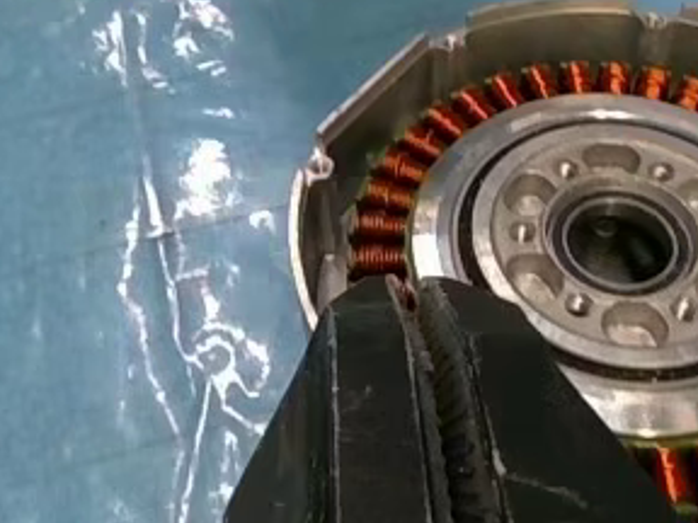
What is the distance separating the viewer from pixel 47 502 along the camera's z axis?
0.487ft

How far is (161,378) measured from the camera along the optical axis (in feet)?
0.527

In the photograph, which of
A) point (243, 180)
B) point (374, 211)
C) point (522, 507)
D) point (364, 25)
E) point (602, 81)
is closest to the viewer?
point (522, 507)

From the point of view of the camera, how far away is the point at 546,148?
0.487ft

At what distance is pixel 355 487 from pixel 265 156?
129mm

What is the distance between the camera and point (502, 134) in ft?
0.488

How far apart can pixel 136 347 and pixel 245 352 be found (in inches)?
0.75

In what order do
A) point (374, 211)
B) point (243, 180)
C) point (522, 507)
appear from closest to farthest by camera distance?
point (522, 507) → point (374, 211) → point (243, 180)

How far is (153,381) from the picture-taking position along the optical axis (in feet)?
0.526

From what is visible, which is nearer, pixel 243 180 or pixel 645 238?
pixel 645 238

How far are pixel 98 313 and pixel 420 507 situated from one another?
11.5 centimetres

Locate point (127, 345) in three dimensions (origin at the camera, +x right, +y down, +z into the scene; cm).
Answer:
(-3.8, 1.5, 16.4)

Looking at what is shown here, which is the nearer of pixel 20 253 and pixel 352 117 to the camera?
pixel 352 117

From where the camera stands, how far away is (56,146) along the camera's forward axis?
0.191 metres

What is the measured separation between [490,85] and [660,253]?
0.038 meters

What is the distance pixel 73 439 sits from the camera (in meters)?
0.154

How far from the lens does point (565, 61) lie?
0.164 meters

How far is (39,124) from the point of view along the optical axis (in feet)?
0.640

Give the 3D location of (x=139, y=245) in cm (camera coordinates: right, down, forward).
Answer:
(-3.9, -0.3, 17.6)

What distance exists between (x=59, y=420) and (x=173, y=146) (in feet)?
0.200

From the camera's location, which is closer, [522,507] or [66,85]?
[522,507]

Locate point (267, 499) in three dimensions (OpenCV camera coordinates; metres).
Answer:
(-0.006, 0.017, 0.069)
